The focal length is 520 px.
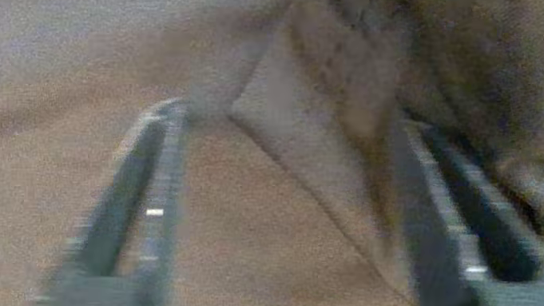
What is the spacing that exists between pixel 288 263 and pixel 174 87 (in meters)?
0.06

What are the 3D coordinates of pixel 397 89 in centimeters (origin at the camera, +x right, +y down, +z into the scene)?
(2.8, -1.4, 11.5)

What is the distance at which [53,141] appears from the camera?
0.427 feet

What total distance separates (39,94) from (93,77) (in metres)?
0.01

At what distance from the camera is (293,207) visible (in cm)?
14.2

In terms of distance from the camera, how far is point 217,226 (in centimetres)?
14.2

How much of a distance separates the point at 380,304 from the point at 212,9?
9.3 cm

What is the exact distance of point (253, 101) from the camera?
0.400ft

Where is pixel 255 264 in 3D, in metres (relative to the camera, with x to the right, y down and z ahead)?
(-0.005, 0.031, 0.147)

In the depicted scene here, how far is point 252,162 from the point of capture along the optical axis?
0.449 feet

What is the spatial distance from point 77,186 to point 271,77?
0.194ft

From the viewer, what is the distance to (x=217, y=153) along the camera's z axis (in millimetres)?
135

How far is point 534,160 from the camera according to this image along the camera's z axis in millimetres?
110

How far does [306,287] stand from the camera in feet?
0.49

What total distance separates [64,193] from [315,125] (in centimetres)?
6.9

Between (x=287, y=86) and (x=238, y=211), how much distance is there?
0.04 meters

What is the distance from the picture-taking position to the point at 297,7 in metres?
0.12

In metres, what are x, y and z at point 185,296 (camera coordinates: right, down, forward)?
(-0.025, 0.041, 0.148)
